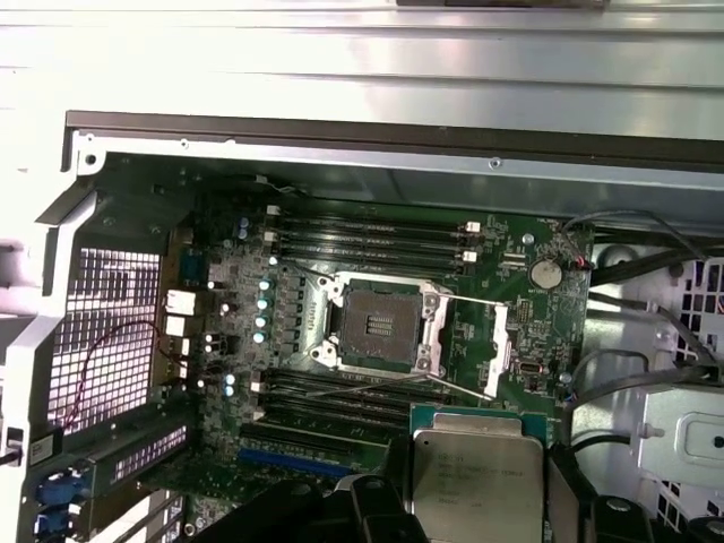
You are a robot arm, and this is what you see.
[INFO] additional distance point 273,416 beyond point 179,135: 0.107 meters
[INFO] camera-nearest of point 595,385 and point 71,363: point 71,363
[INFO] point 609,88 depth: 0.260 meters
